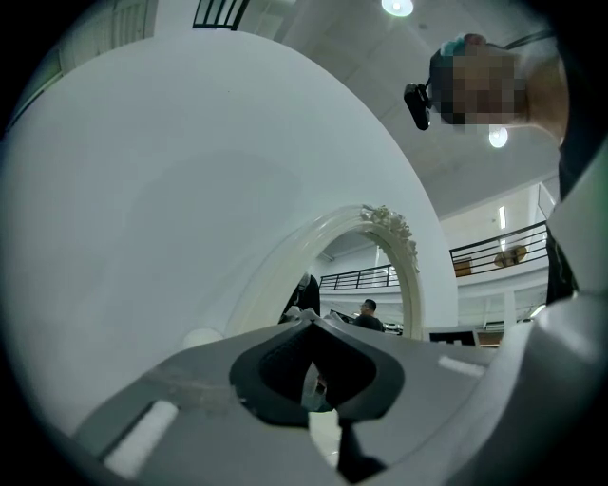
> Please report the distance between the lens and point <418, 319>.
35.1 cm.
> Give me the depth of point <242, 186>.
20.1 cm.
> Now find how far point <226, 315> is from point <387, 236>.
39.4 cm.
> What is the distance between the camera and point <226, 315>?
16.3 cm.
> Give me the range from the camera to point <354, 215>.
27.9 cm.
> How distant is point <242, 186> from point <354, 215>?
21.3 cm.
